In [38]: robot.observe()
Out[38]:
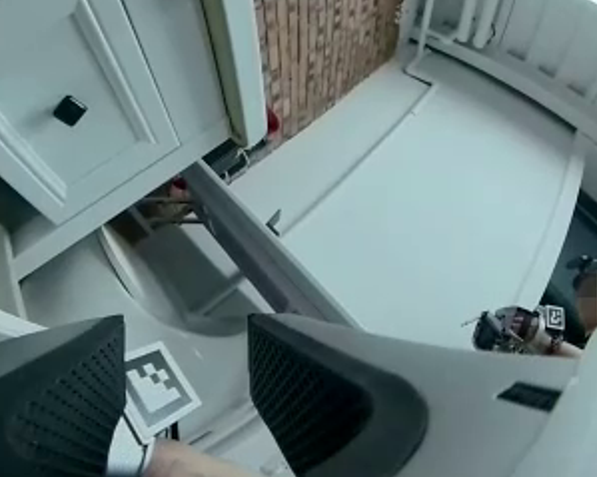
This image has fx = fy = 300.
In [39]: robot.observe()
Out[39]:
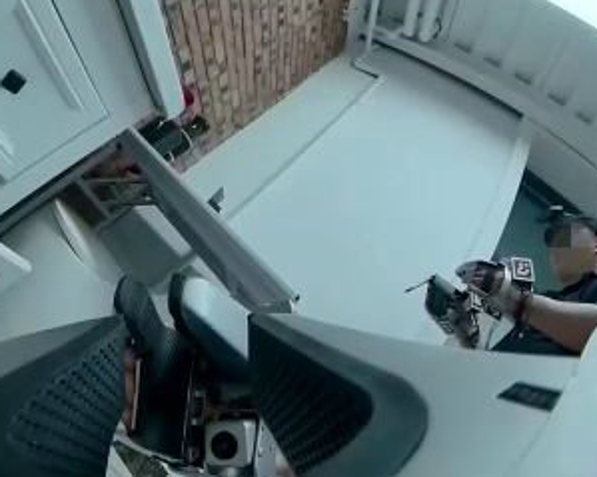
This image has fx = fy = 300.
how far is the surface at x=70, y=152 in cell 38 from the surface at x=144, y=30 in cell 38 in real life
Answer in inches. 6.9 inches.
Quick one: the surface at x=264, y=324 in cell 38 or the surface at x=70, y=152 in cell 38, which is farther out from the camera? The surface at x=70, y=152 in cell 38.
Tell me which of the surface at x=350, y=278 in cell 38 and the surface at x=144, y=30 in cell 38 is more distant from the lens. The surface at x=350, y=278 in cell 38.
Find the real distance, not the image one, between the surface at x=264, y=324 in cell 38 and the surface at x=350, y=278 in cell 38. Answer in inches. 57.8 inches.
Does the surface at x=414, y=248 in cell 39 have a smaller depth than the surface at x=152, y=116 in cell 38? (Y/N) N.
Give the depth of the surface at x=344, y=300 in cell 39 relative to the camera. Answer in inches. 60.7 inches.
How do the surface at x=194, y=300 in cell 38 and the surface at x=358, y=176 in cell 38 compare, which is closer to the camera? The surface at x=194, y=300 in cell 38.
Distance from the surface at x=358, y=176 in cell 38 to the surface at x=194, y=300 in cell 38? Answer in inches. 43.8 inches.
